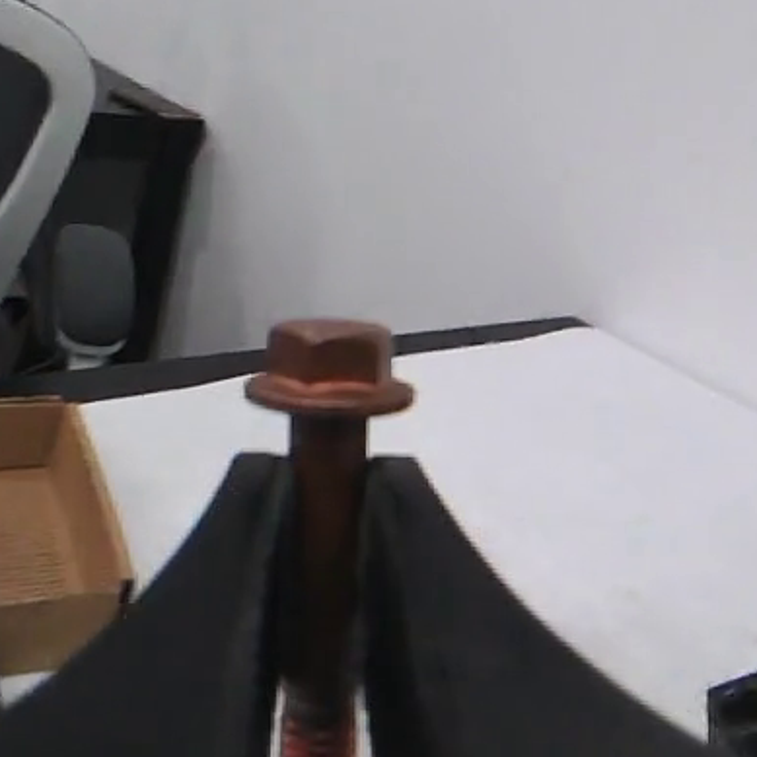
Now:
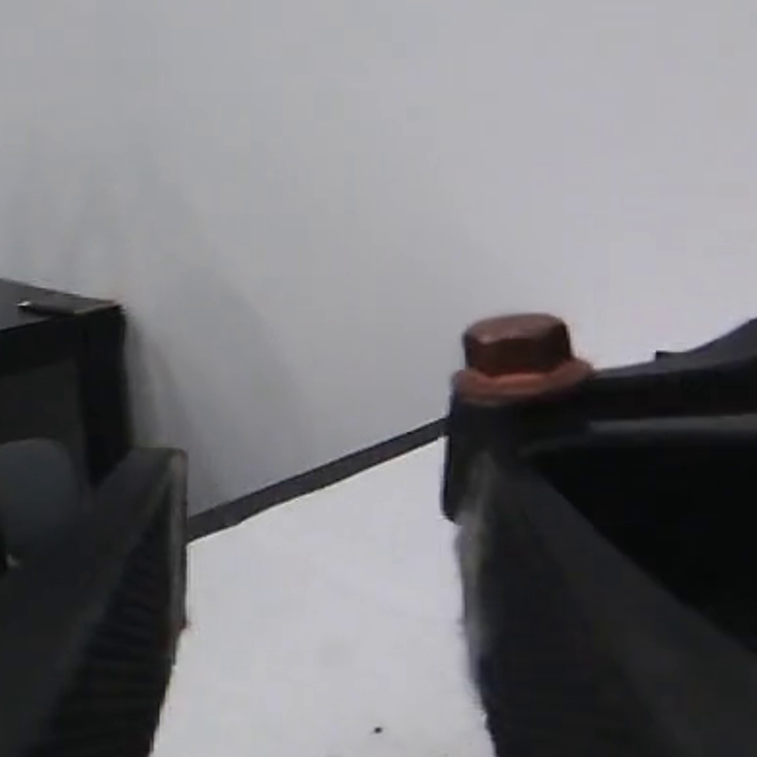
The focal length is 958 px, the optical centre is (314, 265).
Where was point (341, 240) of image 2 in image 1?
[445, 130]
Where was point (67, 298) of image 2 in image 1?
[156, 99]
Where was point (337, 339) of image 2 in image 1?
[409, 222]
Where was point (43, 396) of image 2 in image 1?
[108, 185]
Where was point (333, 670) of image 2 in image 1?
hidden
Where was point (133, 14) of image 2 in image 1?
out of view
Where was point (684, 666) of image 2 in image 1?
on the gripper
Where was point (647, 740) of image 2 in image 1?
on the gripper
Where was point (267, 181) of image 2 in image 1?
[389, 49]
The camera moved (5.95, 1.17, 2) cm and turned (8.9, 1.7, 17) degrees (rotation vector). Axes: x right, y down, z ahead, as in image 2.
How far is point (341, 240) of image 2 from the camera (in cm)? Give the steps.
Match in image 1: (445, 130)
Lens distortion: small
Without the rotation = (445, 130) rotated by (-8.9, -1.7, -17) degrees = (392, 250)
Shift in x = 392 - 341 = 51 px
Pixels from centre = 392 - 314 = 78 px
Depth = (focal length × move right - pixels from centre × move ahead) / shift = (958 × 5.95 - 78 × 2) / 51 = (5700.1 - 156) / 51 = 5544.1 / 51 = 108.7 cm
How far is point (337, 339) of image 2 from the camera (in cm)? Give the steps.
Match in image 1: (409, 222)
Lens distortion: small
Without the rotation = (409, 222) rotated by (-8.9, -1.7, -17) degrees = (386, 347)
Shift in x = 386 - 337 = 49 px
Pixels from centre = 386 - 314 = 72 px
Depth = (focal length × move right - pixels from centre × move ahead) / shift = (958 × 5.95 - 72 × 2) / 49 = (5700.1 - 144) / 49 = 5556.1 / 49 = 113.4 cm
